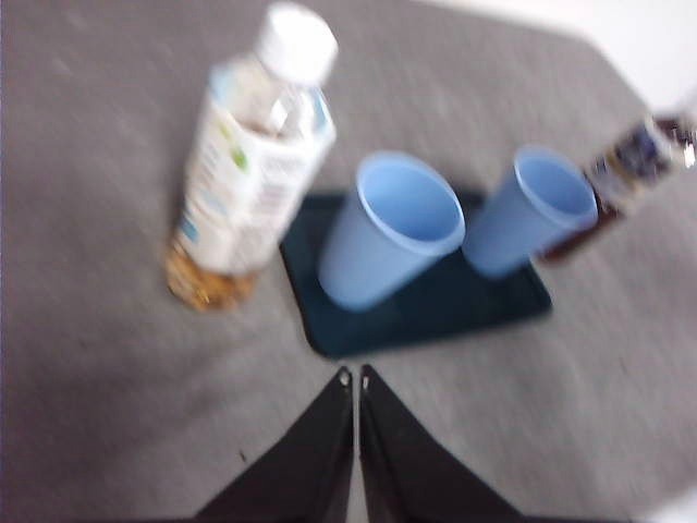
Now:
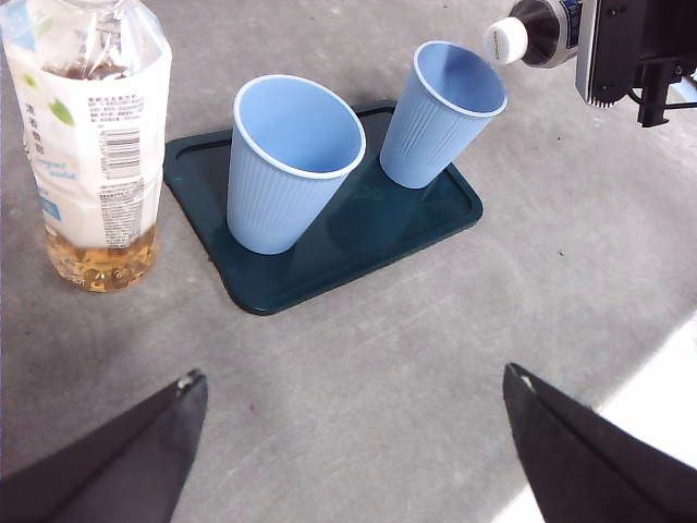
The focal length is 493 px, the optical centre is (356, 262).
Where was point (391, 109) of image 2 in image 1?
[479, 199]
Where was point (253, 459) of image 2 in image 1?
hidden
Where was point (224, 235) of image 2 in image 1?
[313, 283]
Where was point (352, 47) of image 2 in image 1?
[450, 139]
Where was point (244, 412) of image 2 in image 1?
hidden
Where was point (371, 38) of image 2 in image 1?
[469, 134]
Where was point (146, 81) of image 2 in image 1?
[310, 152]
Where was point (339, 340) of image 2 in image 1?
hidden
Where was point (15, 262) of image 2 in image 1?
[140, 269]
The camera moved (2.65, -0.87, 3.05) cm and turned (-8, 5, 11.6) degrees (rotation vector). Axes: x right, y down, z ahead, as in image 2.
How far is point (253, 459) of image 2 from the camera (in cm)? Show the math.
In image 1: hidden, so can't triangulate
Depth by eye ≈ 30.4 cm
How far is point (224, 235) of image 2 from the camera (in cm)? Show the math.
In image 1: (313, 283)
Lens distortion: small
With the camera's turn undone = (313, 283) rotated by (8, -5, -11.6) degrees = (267, 227)
Parallax in x = 267 − 224 = 43 px
Pixels from centre = 267 − 356 = -89 px
Depth = (focal length × move right − pixels from centre × move ahead) ÷ parallax = (493 × 2.65 − (-89) × 3.05) ÷ 43 = (1306.45 − (-271.45)) ÷ 43 = 1577.9 ÷ 43 = 36.7 cm
